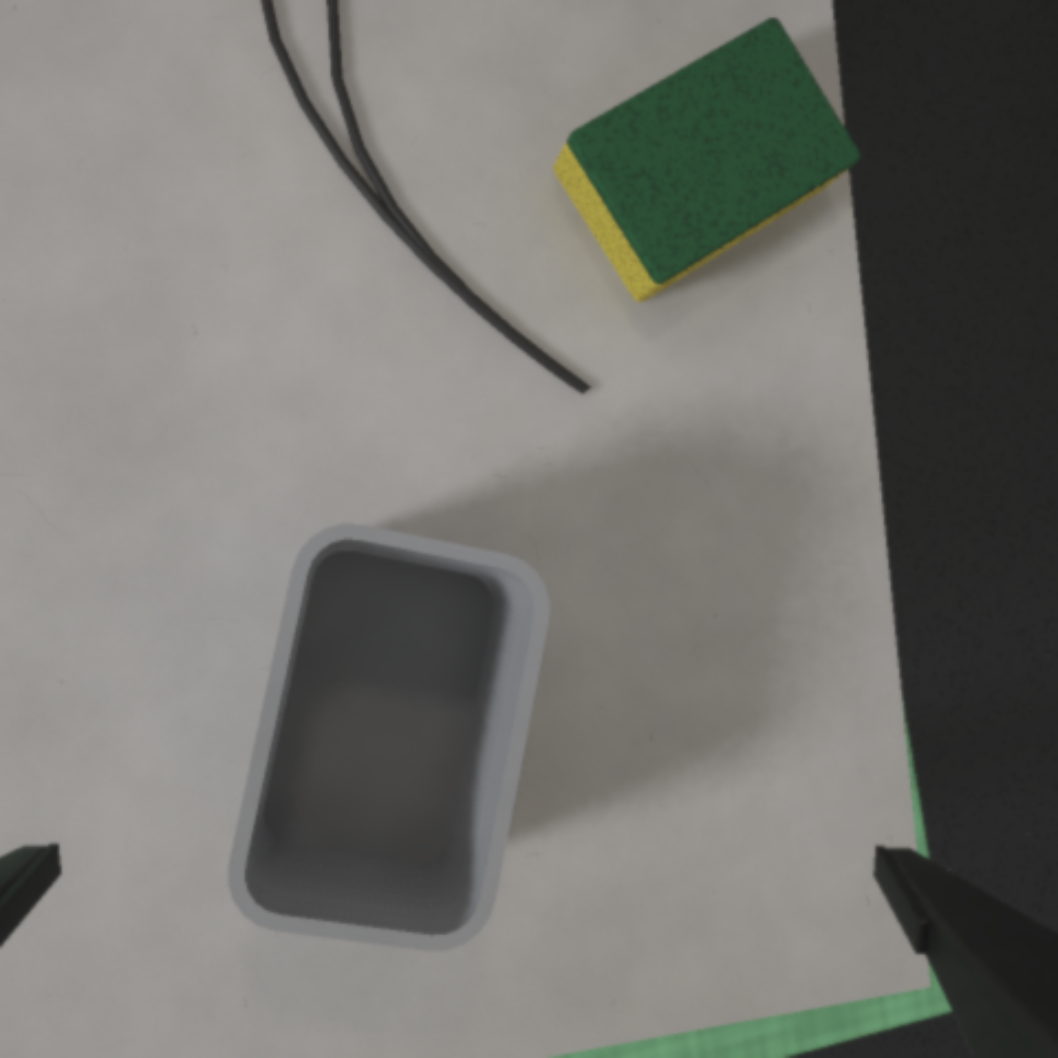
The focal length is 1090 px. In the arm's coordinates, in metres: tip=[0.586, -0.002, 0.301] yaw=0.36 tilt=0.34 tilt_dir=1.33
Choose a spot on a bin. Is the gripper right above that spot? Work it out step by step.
Bin: at (389, 741)
Going straight down, the gripper lands at: (379, 685)
Offset right in the image ≈ 0.003 m
Offset up in the image ≈ -0.019 m
Image right, in the arm's axes = (cos(yaw), sin(yaw)) = (cos(0.36), sin(0.36)) = (0.936, 0.352)
Image up, in the arm's axes = (-sin(yaw), cos(yaw)) = (-0.352, 0.936)
Move = offset right * image right + offset up * image up = 0.003 * (0.936, 0.352) + (-0.019) * (-0.352, 0.936) = (0.009, -0.017) m
Goal = tip + move = (0.586, -0.002) + (0.009, -0.017) = (0.595, -0.019) m
Length of the move = sqrt(0.009^2 + (-0.017)^2) = 0.019 m
Lined up (within 0.02 m)? 0.019 < 0.02, so yes
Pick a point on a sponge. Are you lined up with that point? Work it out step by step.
Sponge: at (704, 157)
Going straight down, the gripper lands at: (379, 685)
Offset right in the image ≈ 0.110 m
Offset up in the image ≈ 0.188 m
Image right, in the arm's axes = (cos(yaw), sin(yaw)) = (cos(0.36), sin(0.36)) = (0.936, 0.352)
Image up, in the arm's axes = (-sin(yaw), cos(yaw)) = (-0.352, 0.936)
Move = offset right * image right + offset up * image up = 0.110 * (0.936, 0.352) + 0.188 * (-0.352, 0.936) = (0.037, 0.215) m
Goal = tip + move = (0.586, -0.002) + (0.037, 0.215) = (0.623, 0.213) m
Length of the move = sqrt(0.037^2 + 0.215^2) = 0.218 m
Lined up (within 0.02 m)? 0.218 >= 0.02, so no
